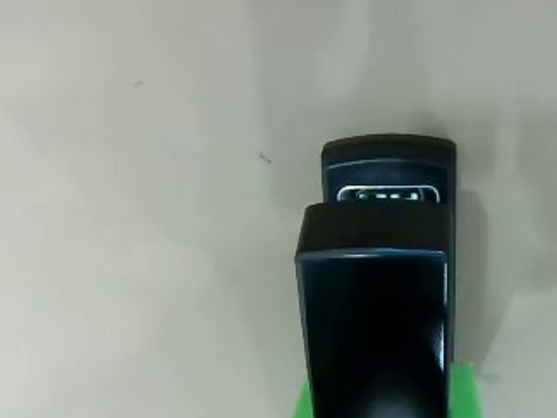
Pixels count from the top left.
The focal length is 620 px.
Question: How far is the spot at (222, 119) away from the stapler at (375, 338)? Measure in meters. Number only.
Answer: 0.074

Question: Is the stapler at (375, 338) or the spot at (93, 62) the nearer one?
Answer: stapler at (375, 338)

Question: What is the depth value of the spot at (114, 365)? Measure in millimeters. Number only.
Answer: 200

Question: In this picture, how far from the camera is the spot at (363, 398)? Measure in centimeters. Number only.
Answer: 12.3

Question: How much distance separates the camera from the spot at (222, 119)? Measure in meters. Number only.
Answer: 0.163

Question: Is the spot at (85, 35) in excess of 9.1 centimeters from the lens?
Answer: Yes.

